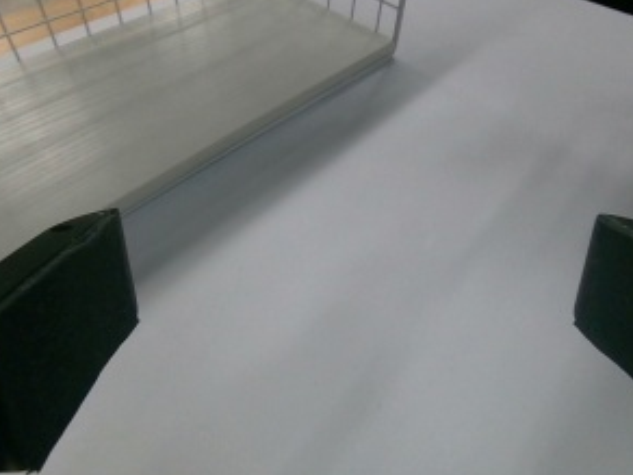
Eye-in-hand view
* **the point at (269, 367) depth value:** 8.0 in.
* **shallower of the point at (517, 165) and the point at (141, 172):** The point at (141, 172).
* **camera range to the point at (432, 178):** 11.2 in.
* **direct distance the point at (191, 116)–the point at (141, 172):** 2.1 in.
